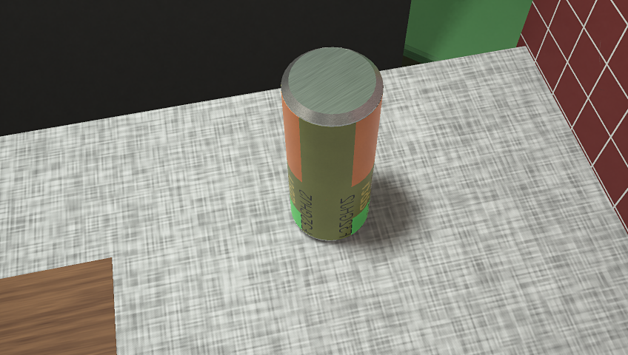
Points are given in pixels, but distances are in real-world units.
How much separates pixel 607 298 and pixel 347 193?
0.181 meters

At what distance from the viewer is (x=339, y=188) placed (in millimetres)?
367

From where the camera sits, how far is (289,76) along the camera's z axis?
0.328m

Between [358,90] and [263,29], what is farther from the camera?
[263,29]

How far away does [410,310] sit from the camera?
1.313 ft

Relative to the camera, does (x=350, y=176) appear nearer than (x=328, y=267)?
Yes

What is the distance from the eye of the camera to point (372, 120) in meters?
0.330

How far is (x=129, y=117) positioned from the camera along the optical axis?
0.485 meters

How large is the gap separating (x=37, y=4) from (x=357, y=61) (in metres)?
0.550

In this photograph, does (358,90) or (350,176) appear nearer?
(358,90)

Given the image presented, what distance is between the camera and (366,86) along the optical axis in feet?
1.063

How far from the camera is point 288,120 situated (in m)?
0.334

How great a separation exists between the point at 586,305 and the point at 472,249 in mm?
77

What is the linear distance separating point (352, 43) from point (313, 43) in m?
0.057

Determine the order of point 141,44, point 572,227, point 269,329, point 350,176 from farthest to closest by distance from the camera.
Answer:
point 141,44 > point 572,227 > point 269,329 > point 350,176

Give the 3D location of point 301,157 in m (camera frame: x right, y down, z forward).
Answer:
(-0.007, -0.011, 0.350)

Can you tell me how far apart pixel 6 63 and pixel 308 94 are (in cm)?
62.3

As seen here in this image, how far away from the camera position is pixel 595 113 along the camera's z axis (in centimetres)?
43.9

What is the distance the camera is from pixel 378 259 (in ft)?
1.375

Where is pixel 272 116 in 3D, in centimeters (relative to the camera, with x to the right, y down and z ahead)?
(-3.2, -4.6, 48.4)

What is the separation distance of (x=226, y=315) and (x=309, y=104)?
0.156 metres

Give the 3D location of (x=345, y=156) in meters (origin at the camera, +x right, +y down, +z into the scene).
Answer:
(0.017, -0.011, 0.341)

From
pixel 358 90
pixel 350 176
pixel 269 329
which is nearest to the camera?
pixel 358 90
